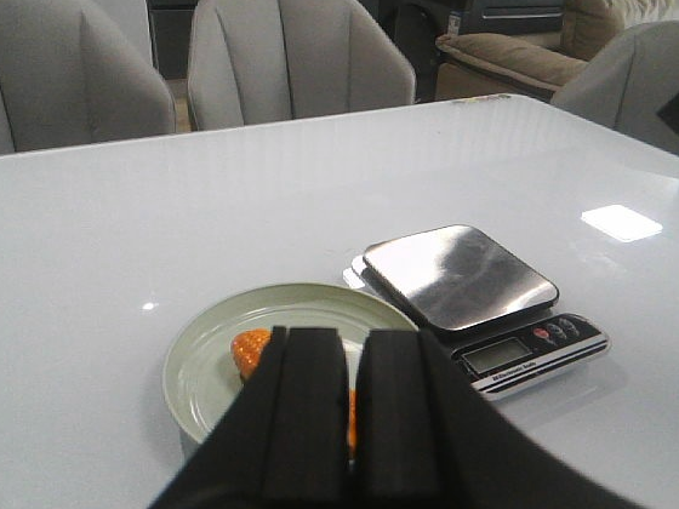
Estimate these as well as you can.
Please report the distance between the lens and the point at x=614, y=385. Answer: The depth is 479 mm.
Depth reading at the point at x=232, y=253? Answer: Estimated at 621 mm.
How much distance lies between the point at x=232, y=253 and the point at x=36, y=27, point to point? Answer: Roughly 685 mm.
Which of these is closer to the viewer: the point at x=36, y=27 or the point at x=60, y=475? Answer: Going with the point at x=60, y=475.
Of the point at x=96, y=87 and the point at x=318, y=86, is the latter farther from the camera? Reply YES or NO. Answer: YES.
Can you tell if the point at x=627, y=99 is more than 2000 mm away from the camera? Reply YES or NO. Answer: NO.
